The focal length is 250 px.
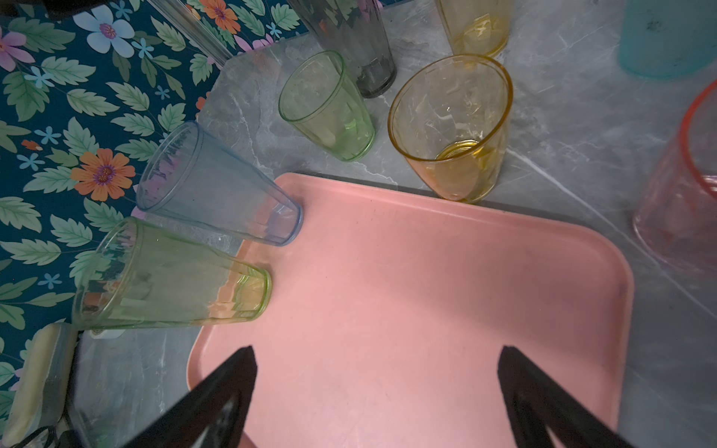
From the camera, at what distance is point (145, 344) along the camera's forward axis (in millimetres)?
383

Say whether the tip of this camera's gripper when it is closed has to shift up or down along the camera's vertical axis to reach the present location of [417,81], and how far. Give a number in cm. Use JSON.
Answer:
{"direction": "up", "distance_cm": 14.7}

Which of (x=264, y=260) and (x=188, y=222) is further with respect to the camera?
(x=264, y=260)

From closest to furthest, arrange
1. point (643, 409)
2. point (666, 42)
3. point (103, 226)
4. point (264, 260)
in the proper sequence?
point (643, 409), point (666, 42), point (264, 260), point (103, 226)

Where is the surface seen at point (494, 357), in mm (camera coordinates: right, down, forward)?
(87, 96, 183)

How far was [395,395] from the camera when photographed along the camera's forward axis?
0.203 m

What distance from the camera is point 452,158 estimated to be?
0.507 feet

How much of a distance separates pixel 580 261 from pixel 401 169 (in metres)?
0.174

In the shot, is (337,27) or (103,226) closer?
(337,27)

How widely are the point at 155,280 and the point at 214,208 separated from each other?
0.067 meters

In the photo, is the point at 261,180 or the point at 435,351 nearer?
the point at 435,351

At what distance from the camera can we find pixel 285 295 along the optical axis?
28.9cm

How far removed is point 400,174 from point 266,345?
0.757ft

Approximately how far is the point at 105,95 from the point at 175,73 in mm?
152

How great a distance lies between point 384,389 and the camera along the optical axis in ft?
0.683

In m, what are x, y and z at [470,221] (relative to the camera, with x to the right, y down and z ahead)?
(0.086, 0.005, 0.224)

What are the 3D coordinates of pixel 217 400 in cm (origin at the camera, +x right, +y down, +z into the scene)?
(-4.6, 5.1, 7.3)

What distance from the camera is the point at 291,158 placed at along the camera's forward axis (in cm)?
38.2

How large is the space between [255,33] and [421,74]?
0.589 meters

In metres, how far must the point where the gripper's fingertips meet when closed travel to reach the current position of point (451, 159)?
0.114

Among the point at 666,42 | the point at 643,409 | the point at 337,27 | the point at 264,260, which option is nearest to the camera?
the point at 643,409

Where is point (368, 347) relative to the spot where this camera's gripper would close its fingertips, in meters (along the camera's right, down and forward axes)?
(-0.004, 0.060, 0.132)

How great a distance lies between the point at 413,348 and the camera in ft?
0.685

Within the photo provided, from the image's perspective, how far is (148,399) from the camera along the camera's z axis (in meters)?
0.337

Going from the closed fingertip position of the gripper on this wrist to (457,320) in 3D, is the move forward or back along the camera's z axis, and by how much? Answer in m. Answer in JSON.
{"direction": "forward", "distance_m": 0.108}

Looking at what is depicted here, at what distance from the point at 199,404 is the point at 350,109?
244 mm

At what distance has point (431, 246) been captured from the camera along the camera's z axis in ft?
0.761
